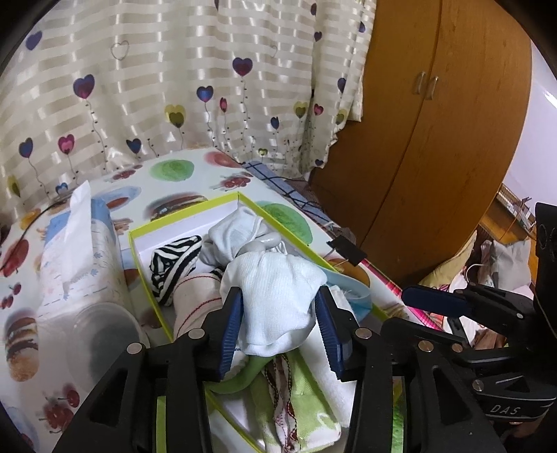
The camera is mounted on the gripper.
Let me know the depth of the point at (114, 306). In metres, please. Digits only.
Answer: 0.108
Check if the point at (450, 178) is closer to camera than the white sock seen at (278, 278).
Answer: No.
Between the point at (233, 380) and the yellow-rimmed box seen at (195, 212), which is nearer the lens?
Answer: point at (233, 380)
What's the z-distance of the point at (217, 81) from the camera, in metres? Digits only.
Answer: 0.461
I want to know how far the point at (400, 198) is from the camera. In metres, please. Digits only.
Answer: 0.762
